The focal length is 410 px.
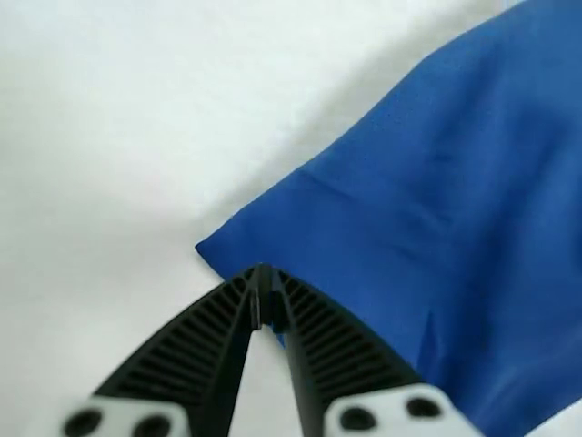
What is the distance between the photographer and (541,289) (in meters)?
0.172

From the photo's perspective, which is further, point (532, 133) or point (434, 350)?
point (434, 350)

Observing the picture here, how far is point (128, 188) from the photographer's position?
0.169 meters

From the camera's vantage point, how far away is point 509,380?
0.588ft

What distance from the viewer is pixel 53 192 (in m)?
0.171

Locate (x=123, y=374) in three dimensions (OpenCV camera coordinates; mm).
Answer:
(-35, 32, 85)

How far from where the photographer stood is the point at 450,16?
150mm

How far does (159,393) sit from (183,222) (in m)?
0.098

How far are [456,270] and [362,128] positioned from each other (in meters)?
0.073

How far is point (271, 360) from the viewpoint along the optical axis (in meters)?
0.187

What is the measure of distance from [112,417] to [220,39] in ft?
0.430

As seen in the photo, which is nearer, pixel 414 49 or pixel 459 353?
pixel 414 49

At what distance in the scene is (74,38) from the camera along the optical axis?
156 millimetres

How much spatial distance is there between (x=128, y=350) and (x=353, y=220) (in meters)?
0.117

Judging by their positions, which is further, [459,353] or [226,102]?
[459,353]

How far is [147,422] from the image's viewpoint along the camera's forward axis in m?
0.072

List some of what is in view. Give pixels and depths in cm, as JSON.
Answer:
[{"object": "blue shirt", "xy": [436, 201], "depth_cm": 16.8}]

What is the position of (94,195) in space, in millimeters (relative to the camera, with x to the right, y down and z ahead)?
(-81, -9, 170)
